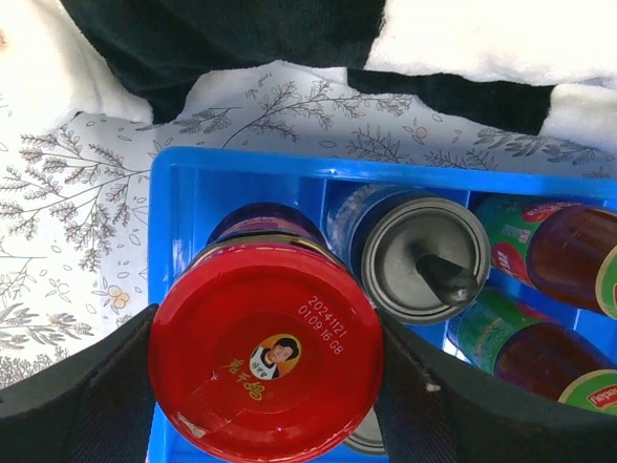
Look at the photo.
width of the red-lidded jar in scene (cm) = 6.5
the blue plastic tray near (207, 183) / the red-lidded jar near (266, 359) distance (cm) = 20.2
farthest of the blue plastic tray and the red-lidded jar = blue plastic tray
